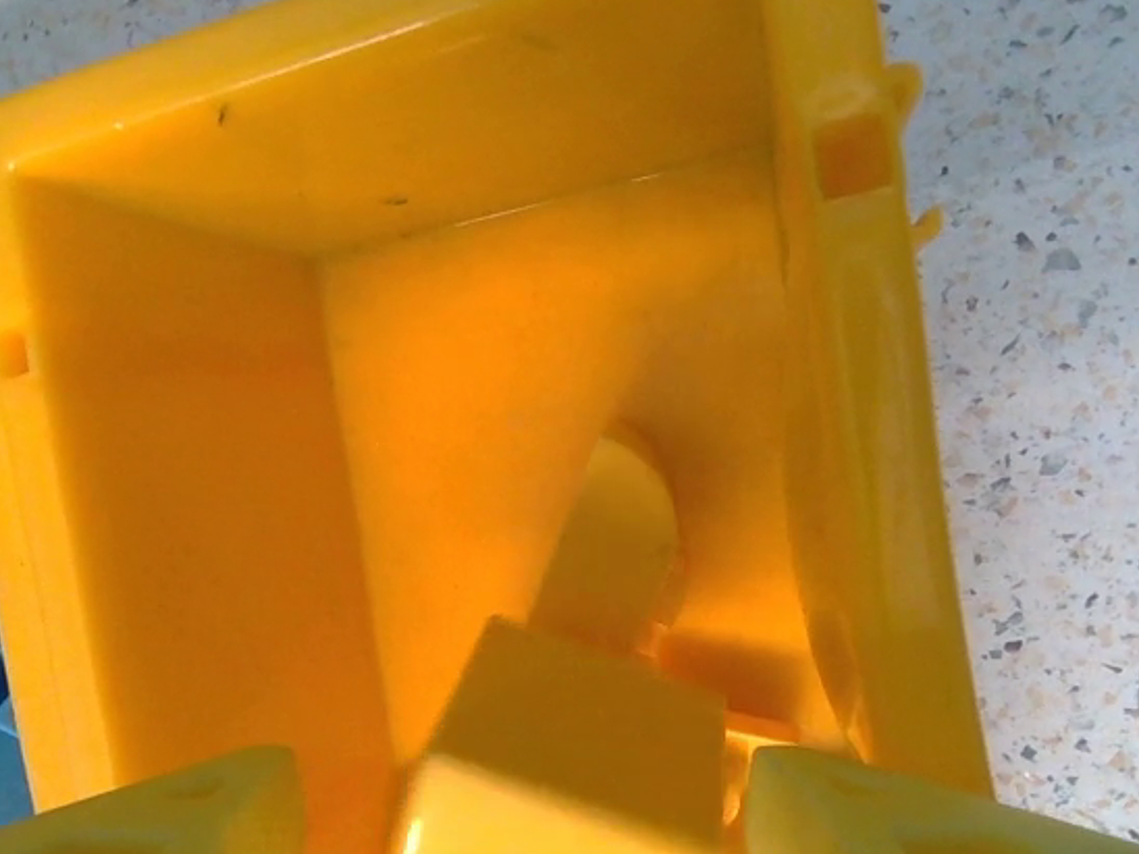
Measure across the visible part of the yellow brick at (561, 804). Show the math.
True size ≈ 3.9 cm
Edge pixels: (422, 763), (718, 851)
Size in pixels = √((718 - 422)² + (851 - 763)²) = 309 px
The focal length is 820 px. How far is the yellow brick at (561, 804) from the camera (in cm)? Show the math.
Depth = focal length · true size / size in pixels = 820 · 3.9 / 309 = 10.3 cm
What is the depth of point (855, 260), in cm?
8.1
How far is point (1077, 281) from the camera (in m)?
0.139
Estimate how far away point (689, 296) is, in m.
0.158
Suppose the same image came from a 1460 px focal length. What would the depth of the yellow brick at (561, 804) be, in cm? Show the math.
Depth = focal length · true size / size in pixels = 1460 · 3.9 / 309 = 18.4 cm
